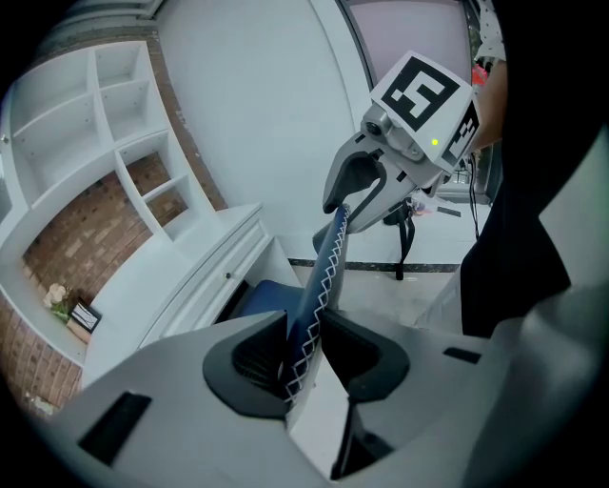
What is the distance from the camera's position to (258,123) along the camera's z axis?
0.62m

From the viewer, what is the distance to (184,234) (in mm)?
571

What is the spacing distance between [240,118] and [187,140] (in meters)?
0.49

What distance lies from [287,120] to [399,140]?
71.0 cm

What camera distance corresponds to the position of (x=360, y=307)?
840 mm

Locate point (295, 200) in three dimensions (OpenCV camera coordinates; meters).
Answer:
(-0.037, -0.261, 0.883)

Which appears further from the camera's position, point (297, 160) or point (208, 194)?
point (208, 194)

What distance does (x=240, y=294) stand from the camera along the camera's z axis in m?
1.15

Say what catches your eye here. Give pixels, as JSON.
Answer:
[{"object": "small plant", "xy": [59, 299]}, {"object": "blue seat", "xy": [254, 295]}, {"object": "brick wall", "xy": [57, 249]}]

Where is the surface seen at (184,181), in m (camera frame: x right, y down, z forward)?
(-0.615, -0.319, 0.599)

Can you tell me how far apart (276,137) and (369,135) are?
71.5cm

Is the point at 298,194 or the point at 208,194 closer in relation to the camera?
the point at 298,194

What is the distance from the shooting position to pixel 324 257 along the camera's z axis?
115 mm

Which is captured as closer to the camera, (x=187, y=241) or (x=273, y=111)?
(x=187, y=241)

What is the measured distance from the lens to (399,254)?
0.84 meters

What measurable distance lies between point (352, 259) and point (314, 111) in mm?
934

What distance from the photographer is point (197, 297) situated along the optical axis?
327 mm

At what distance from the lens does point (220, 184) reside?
0.99 m
